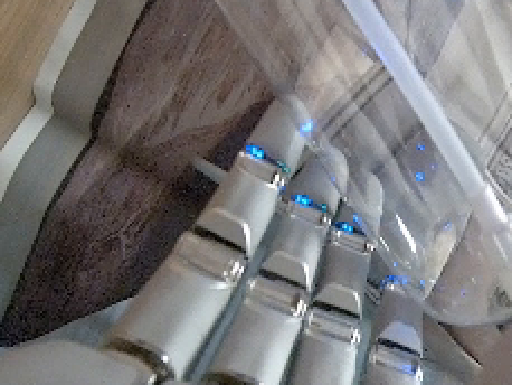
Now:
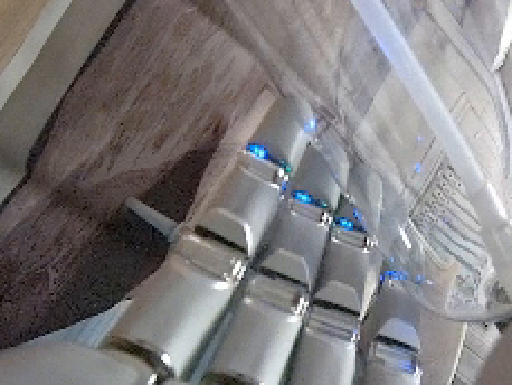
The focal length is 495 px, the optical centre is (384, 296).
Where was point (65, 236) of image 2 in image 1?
[134, 199]
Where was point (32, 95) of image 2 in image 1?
[92, 49]
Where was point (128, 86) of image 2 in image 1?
[188, 33]
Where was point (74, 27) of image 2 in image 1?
out of view
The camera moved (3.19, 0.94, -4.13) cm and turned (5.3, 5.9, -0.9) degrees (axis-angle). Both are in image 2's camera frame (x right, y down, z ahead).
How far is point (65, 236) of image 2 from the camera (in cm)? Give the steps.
Same point in image 1: (134, 199)
Lens distortion: small, but non-square pixels can throw off triangulation
Depth by eye ~ 52.7 cm
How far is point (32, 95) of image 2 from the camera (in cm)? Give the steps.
Same point in image 1: (92, 49)
Lens distortion: small, but non-square pixels can throw off triangulation
Depth by eye ~ 48.3 cm
